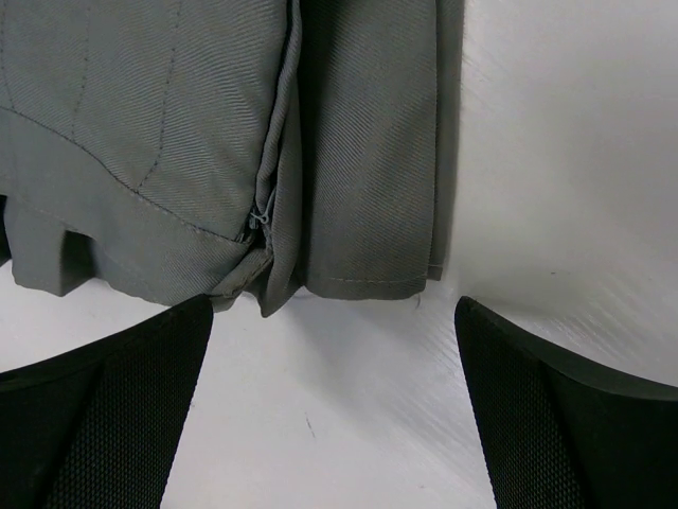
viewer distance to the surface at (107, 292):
21.7 cm.
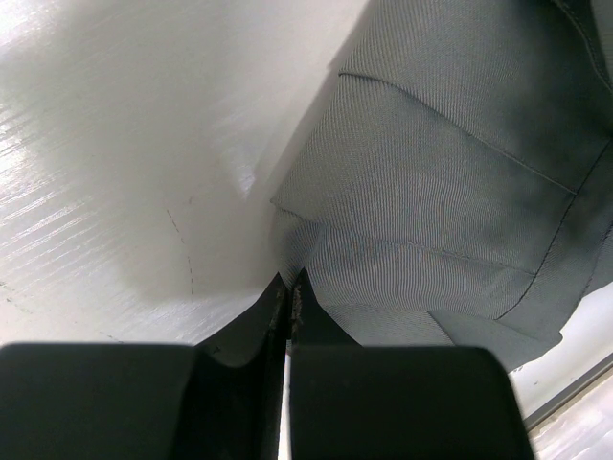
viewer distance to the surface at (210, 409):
3.9 cm.
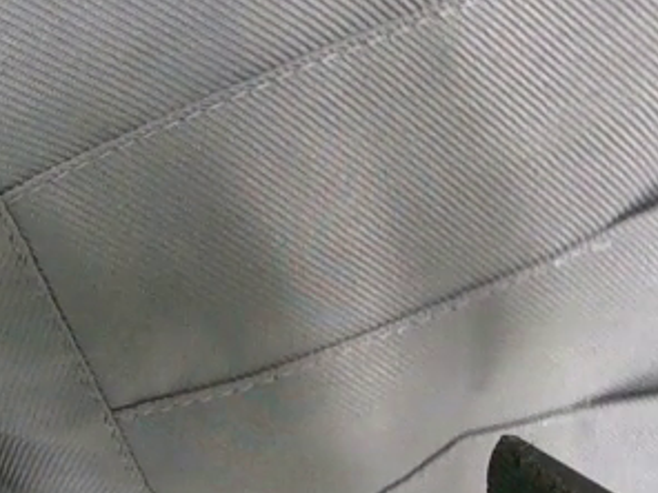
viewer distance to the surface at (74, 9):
11.1 cm.
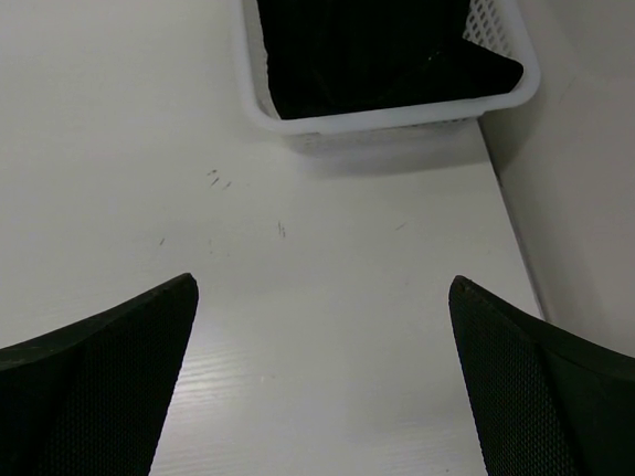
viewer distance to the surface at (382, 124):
36.5 cm.
